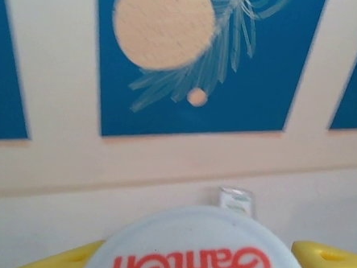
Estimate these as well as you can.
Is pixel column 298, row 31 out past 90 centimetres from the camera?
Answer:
No.
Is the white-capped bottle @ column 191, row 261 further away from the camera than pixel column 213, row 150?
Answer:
No.
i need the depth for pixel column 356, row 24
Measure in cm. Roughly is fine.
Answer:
62
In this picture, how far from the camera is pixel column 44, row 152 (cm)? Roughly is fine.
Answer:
62
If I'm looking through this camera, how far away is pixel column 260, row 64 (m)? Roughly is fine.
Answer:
0.62
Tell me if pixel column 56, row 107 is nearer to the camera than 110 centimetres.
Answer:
Yes.
